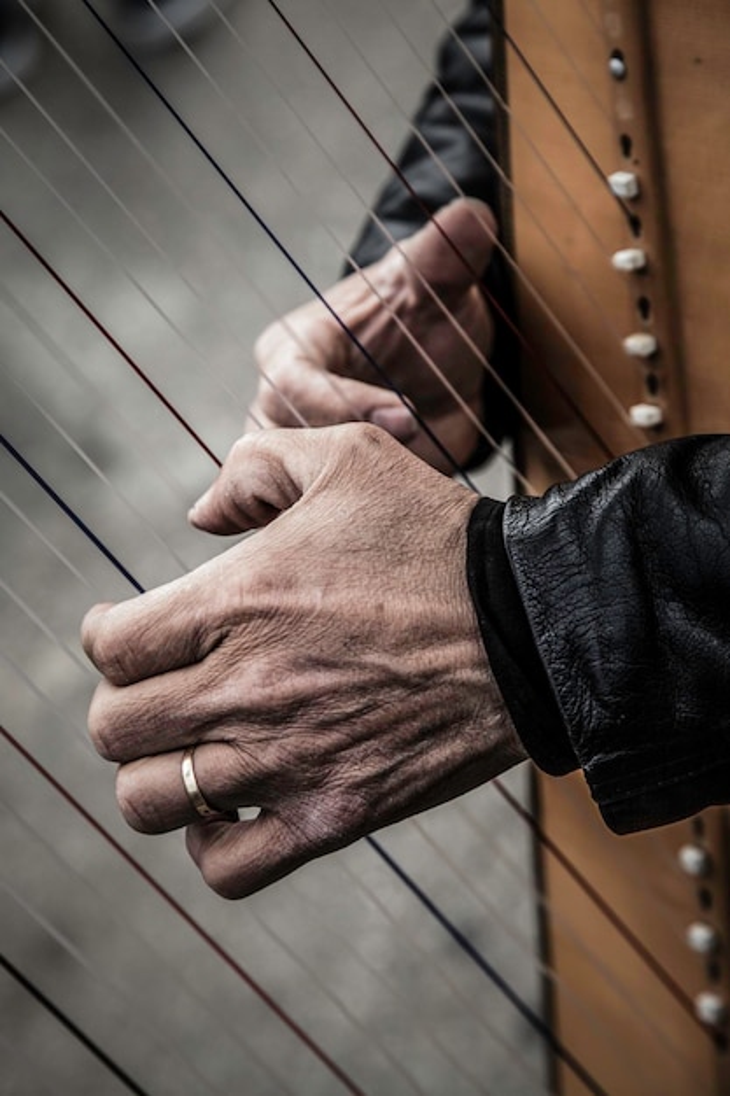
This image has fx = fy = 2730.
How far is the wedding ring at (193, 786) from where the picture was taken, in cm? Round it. Close to 78 centimeters.
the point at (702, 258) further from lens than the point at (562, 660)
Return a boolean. True
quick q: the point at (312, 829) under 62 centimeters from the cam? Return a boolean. False
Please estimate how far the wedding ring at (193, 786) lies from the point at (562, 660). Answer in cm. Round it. It's about 12 centimeters.
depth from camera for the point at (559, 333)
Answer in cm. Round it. The point at (559, 333) sits about 99 centimeters away.
